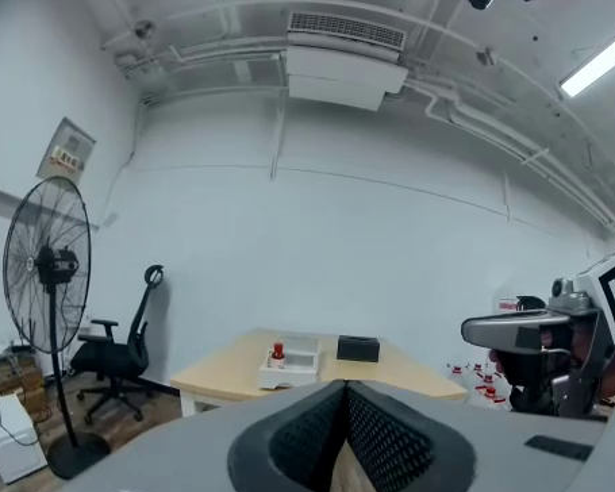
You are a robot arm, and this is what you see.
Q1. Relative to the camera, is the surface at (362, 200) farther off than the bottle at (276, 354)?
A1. yes

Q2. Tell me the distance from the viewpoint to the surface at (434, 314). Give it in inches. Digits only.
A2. 58.4

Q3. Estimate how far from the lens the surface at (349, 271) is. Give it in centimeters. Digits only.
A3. 159.0

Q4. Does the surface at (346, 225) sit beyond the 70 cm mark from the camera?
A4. yes

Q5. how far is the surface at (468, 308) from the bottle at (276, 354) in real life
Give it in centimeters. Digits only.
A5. 183.9

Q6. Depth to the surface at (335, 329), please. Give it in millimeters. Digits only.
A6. 1486

